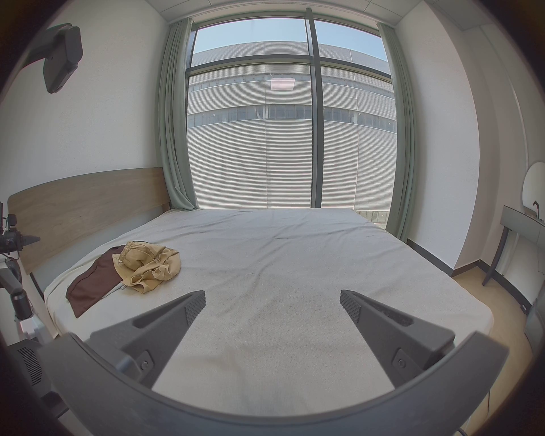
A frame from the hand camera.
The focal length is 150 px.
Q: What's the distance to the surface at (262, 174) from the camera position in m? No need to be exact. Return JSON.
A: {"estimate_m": 1.5}
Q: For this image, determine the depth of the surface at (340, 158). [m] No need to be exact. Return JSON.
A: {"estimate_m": 1.4}
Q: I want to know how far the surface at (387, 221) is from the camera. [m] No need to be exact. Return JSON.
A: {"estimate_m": 1.4}
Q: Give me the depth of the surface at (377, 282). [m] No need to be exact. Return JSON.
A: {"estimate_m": 0.4}
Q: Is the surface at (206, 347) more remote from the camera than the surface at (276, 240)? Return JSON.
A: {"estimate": false}
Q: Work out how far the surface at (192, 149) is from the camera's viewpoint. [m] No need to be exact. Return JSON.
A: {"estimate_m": 1.4}
